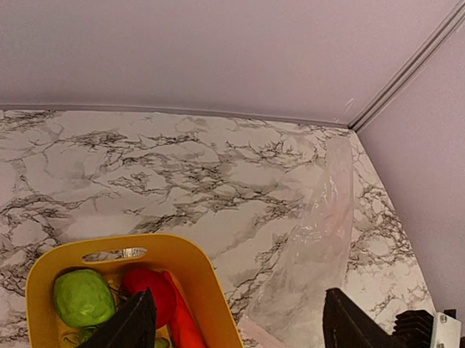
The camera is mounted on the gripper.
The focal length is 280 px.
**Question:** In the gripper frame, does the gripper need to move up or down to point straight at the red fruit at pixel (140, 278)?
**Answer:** down

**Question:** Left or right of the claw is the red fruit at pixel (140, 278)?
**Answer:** left

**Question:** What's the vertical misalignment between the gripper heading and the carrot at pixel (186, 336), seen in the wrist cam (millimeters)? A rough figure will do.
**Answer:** down by 251

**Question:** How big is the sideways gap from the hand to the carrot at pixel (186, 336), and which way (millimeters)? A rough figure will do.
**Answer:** left by 65

